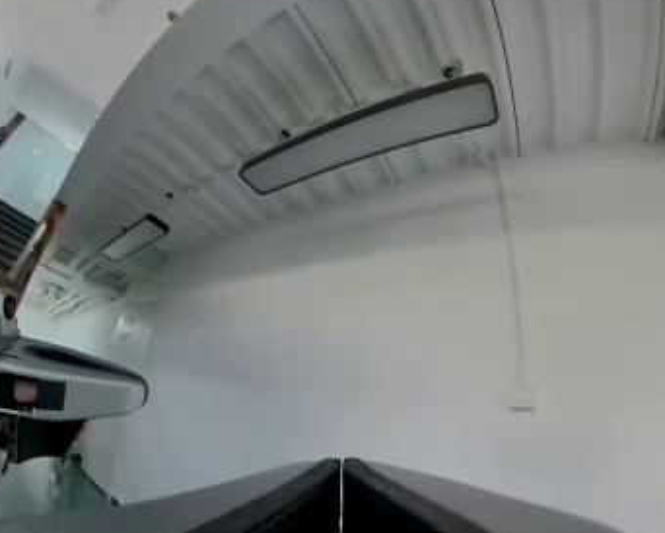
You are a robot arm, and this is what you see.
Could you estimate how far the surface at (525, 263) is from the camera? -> The camera is 99.6 centimeters from the surface at (525, 263).
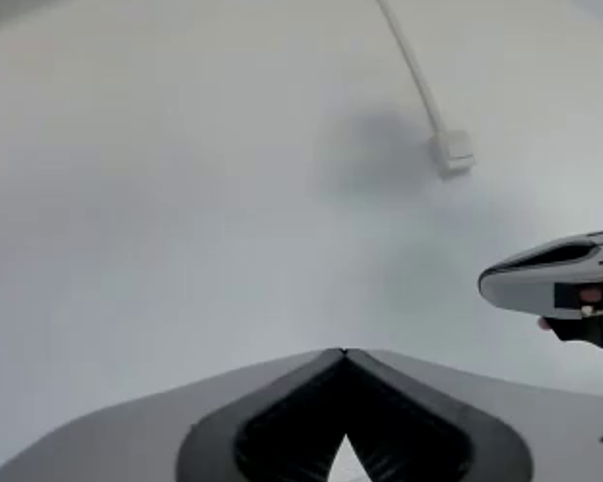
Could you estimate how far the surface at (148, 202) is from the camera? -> The camera is 49.5 centimeters from the surface at (148, 202).
